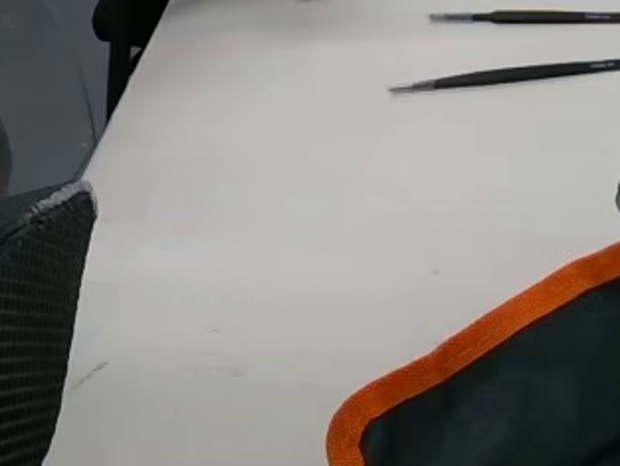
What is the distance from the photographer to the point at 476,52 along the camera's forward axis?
1.362 feet

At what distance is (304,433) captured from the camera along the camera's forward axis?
0.888ft

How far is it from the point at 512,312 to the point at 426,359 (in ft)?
0.111

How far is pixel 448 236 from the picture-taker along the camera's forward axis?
32.4 cm

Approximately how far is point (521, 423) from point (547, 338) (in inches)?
1.18

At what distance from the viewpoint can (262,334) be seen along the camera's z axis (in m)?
0.299

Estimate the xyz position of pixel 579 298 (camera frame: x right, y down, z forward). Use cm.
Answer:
(9.0, 2.1, 26.7)

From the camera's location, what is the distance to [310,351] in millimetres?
292

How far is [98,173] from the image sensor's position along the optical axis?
0.375m

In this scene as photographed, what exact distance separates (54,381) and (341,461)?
0.162 metres

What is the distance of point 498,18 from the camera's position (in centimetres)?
43.0

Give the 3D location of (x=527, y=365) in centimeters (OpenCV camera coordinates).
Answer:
(6.9, 4.2, 25.7)

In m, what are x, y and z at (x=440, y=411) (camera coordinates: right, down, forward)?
(0.040, 0.054, 0.249)

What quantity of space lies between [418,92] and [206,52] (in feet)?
0.418

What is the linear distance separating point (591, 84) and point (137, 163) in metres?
0.227

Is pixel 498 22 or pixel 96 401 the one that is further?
pixel 498 22

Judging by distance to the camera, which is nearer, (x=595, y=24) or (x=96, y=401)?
(x=96, y=401)

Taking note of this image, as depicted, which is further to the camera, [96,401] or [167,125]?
[167,125]

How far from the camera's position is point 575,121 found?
36.8 cm

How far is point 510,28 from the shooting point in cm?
42.9

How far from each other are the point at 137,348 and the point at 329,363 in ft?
0.239
